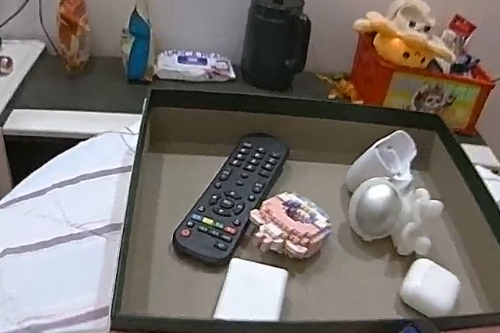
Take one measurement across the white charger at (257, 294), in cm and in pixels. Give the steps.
Actual size ≈ 3.9 cm
Endpoints: (222, 287), (283, 300)
Apparent size = √((283 - 222)² + (300 - 287)²) = 62 px
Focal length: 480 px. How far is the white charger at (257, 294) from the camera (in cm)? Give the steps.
Depth = focal length · actual size / apparent size = 480 · 3.9 / 62 = 30.2 cm
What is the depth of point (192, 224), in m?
0.346
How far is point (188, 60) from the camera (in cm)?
118.9
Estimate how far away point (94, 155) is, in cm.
42.3
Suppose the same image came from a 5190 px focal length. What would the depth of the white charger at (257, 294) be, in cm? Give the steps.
Depth = focal length · actual size / apparent size = 5190 · 3.9 / 62 = 326.5 cm
